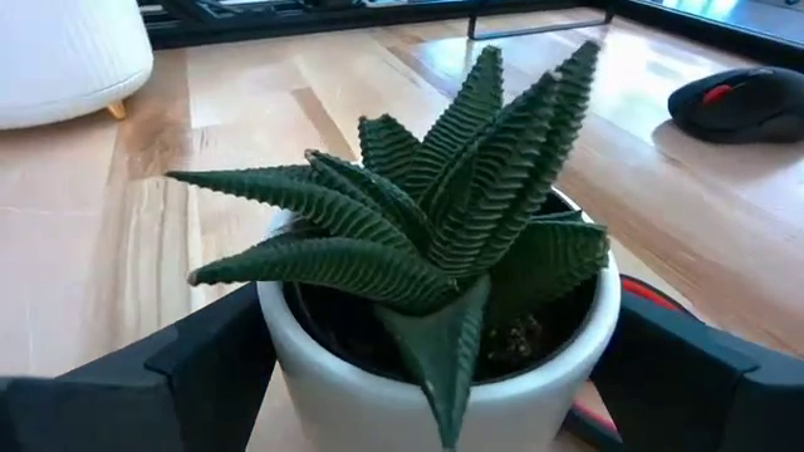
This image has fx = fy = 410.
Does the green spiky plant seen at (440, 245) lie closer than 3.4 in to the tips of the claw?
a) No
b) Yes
b
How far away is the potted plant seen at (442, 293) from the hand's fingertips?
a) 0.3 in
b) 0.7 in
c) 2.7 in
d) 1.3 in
d
